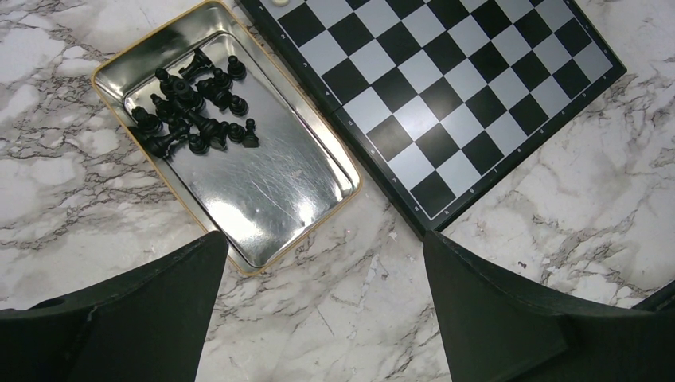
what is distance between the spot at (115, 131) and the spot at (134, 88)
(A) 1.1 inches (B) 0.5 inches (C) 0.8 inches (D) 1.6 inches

(D) 1.6 inches

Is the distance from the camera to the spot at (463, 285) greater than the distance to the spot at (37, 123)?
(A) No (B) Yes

(A) No

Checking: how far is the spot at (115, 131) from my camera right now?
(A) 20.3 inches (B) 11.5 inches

(B) 11.5 inches

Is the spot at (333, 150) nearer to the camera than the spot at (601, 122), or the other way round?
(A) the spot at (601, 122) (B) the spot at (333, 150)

(B) the spot at (333, 150)

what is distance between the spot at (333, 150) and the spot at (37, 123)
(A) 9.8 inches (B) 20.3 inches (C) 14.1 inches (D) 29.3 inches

(A) 9.8 inches

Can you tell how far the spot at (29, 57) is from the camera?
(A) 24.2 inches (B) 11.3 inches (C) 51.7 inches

(B) 11.3 inches

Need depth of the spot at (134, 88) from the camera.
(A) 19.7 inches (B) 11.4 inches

(B) 11.4 inches

